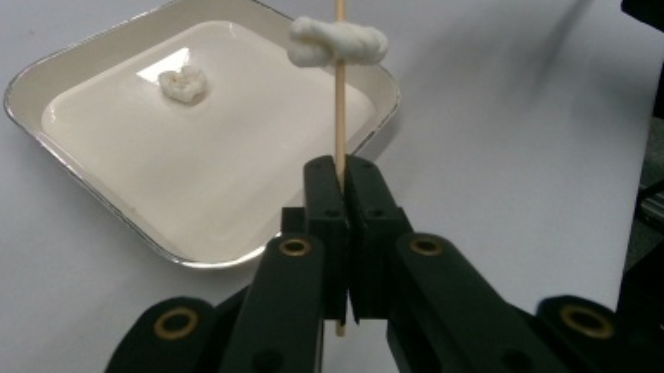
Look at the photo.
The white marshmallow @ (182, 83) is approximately 22 millimetres in width.
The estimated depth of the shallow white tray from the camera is 174 millimetres.
